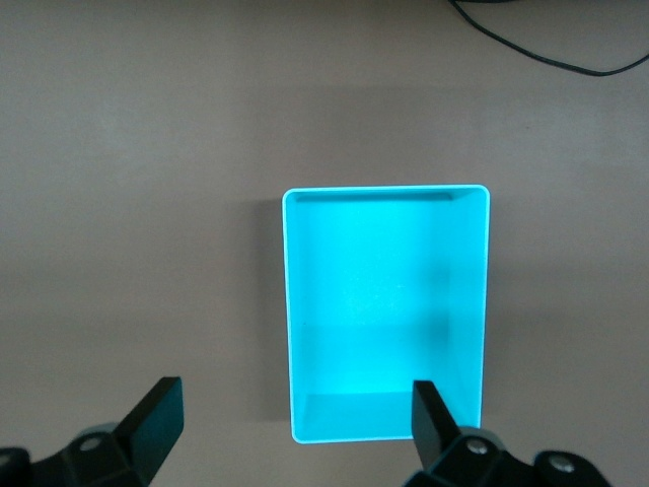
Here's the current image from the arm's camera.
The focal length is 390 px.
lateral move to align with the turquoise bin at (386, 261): right 9.9cm
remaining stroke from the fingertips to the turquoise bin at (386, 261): 39.1cm
